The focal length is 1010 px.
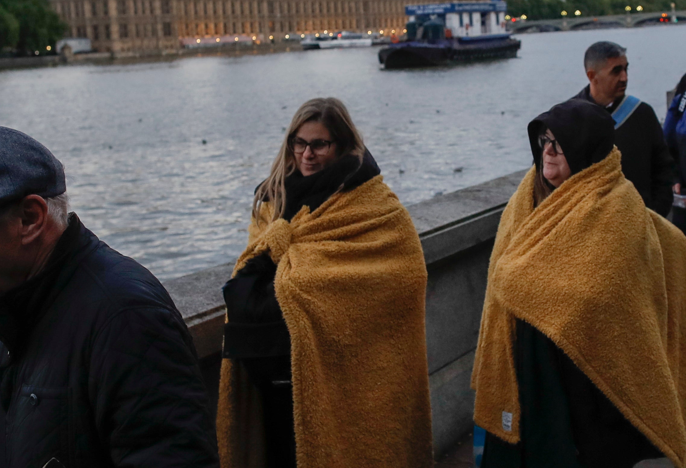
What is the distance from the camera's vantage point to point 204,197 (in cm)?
2118

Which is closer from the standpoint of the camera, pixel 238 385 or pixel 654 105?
pixel 238 385

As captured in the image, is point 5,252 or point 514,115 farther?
point 514,115

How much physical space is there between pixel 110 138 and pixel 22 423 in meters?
32.8

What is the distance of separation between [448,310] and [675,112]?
1673 millimetres

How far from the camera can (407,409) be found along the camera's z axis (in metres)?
3.16

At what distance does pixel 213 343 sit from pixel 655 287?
1.38 m

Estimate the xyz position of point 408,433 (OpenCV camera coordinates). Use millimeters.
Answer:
(207, 608, 3181)

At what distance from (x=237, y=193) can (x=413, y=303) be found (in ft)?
61.1

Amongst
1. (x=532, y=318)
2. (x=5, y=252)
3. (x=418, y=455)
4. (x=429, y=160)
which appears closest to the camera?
(x=5, y=252)

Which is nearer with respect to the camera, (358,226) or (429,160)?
(358,226)

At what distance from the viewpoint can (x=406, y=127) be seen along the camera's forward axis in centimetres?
3288

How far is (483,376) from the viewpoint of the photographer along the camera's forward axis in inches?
112

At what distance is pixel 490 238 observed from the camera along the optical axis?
181 inches

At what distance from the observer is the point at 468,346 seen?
15.0ft

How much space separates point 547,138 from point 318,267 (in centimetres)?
74

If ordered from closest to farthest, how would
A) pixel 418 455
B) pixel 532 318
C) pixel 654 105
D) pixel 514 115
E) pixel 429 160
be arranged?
pixel 532 318, pixel 418 455, pixel 429 160, pixel 654 105, pixel 514 115

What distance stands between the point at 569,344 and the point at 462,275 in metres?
1.86

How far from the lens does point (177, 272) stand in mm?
13733

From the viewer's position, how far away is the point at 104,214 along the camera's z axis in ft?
63.3

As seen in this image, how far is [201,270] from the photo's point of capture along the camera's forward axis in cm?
474

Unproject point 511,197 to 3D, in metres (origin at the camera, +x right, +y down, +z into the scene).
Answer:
(0.64, -0.14, 3.79)

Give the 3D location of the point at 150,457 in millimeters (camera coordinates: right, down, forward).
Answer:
(-312, 364, 1745)
